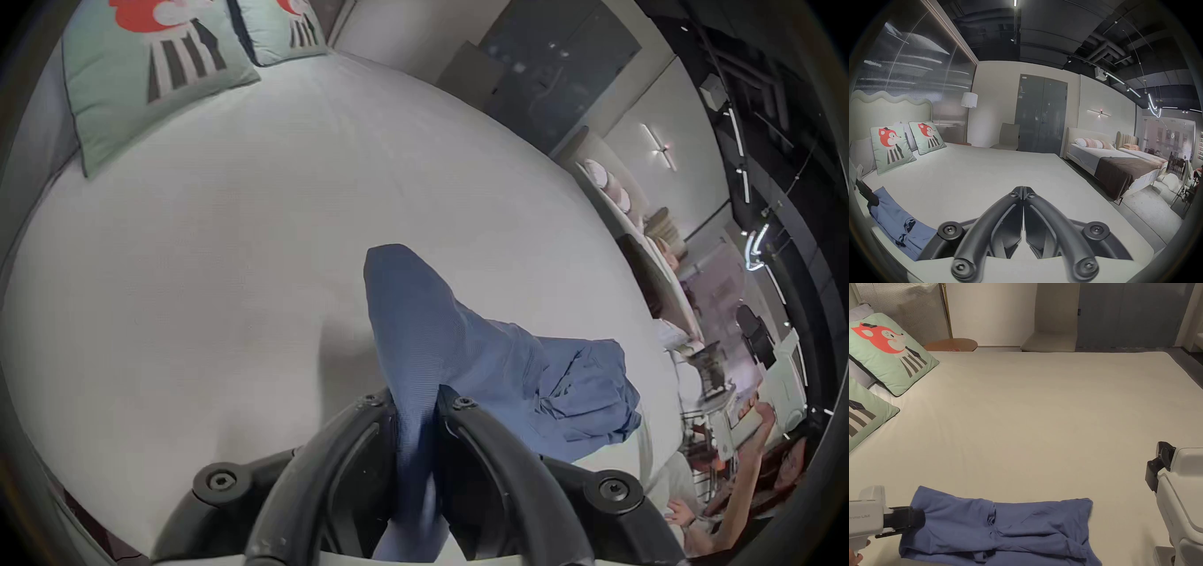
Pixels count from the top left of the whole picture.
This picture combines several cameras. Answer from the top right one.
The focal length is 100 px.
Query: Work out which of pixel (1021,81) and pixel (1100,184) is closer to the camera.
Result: pixel (1100,184)
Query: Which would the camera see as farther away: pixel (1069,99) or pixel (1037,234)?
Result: pixel (1069,99)
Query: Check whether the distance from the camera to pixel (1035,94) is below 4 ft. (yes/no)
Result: no
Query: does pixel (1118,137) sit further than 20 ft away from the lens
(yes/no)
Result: no
